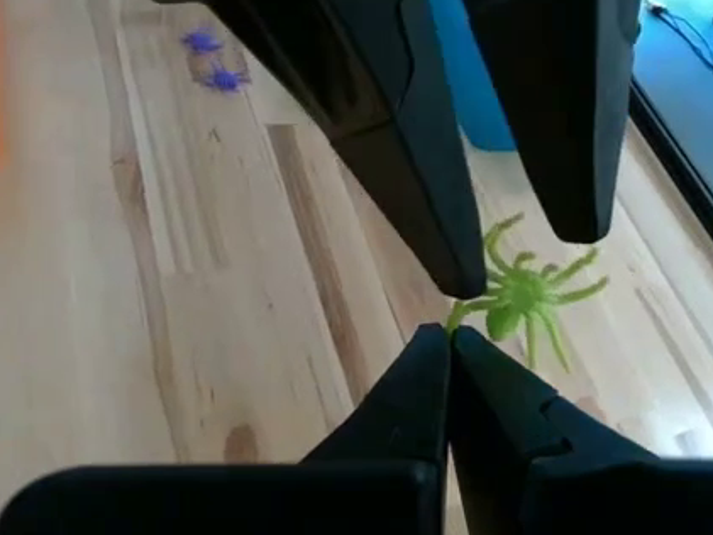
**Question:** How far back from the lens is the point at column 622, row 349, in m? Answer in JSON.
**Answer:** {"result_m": 0.401}

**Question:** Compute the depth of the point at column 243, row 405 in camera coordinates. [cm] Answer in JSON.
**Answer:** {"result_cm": 29.8}

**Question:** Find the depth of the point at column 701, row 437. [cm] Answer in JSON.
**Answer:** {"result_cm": 38.3}

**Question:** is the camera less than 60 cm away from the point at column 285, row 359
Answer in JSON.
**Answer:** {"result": true}

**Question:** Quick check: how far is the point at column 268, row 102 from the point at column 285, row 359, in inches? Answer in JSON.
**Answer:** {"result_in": 8.0}

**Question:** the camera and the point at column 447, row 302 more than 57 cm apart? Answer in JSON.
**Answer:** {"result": false}

